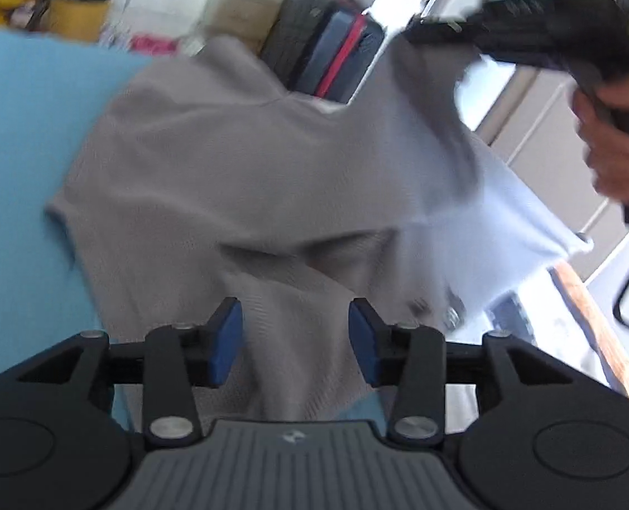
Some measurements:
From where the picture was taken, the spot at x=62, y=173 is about 24.3 centimeters away.
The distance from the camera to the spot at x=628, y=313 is 125.2 centimeters.
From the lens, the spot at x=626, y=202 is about 19.9 centimeters away.
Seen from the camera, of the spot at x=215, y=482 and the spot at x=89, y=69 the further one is the spot at x=89, y=69.
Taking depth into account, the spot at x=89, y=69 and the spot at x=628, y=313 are 176.4 centimeters apart.
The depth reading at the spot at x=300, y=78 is 108.8 centimeters.
